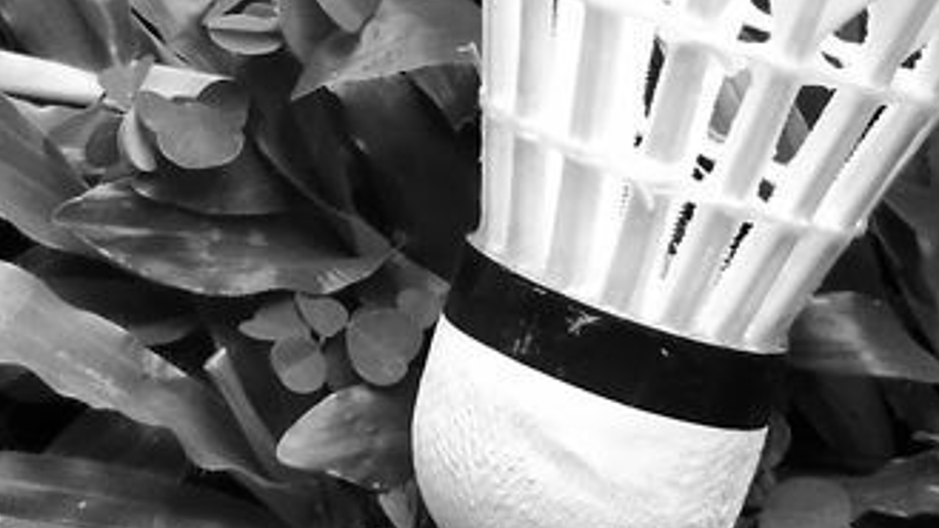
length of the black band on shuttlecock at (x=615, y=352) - 3cm
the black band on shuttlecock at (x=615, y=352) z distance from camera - 35cm
